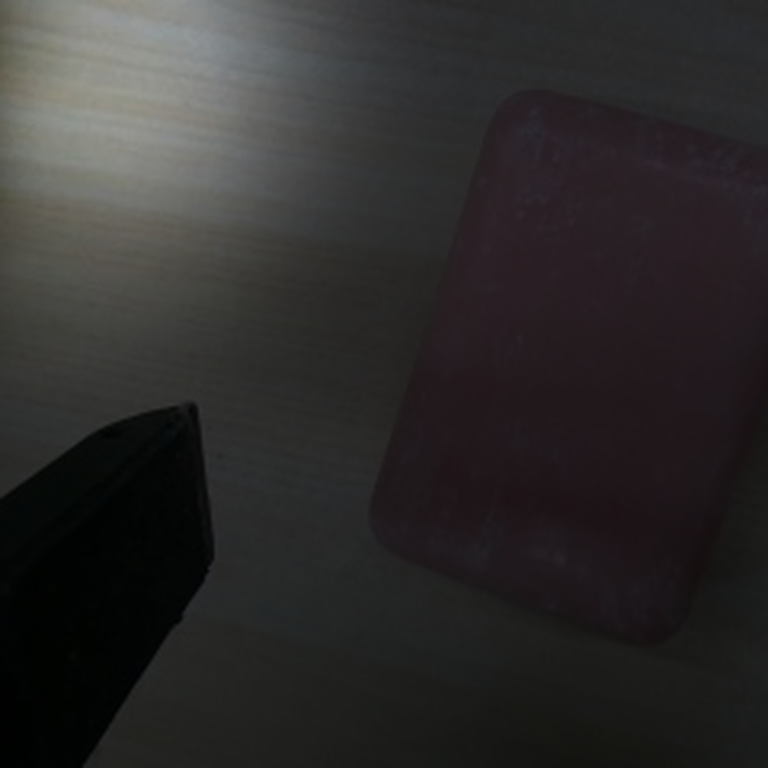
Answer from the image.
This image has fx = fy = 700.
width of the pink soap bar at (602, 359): 4.9 cm
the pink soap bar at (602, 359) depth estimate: 10.1 cm
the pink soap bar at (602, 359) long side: 7.4 cm
